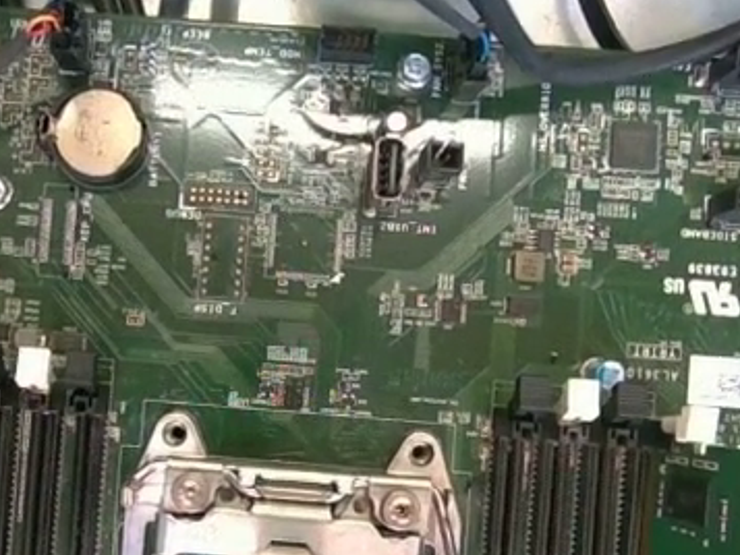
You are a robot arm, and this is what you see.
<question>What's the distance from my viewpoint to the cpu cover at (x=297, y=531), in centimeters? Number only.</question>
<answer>17.4</answer>
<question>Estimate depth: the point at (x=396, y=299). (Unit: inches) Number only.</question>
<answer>7.5</answer>
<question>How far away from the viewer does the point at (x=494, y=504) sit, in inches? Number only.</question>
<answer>7.3</answer>
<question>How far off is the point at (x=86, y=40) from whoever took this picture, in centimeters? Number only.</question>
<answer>18.6</answer>
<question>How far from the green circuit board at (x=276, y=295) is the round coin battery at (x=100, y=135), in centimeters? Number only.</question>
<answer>5.3</answer>
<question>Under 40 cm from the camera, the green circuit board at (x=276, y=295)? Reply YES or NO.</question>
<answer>YES.</answer>
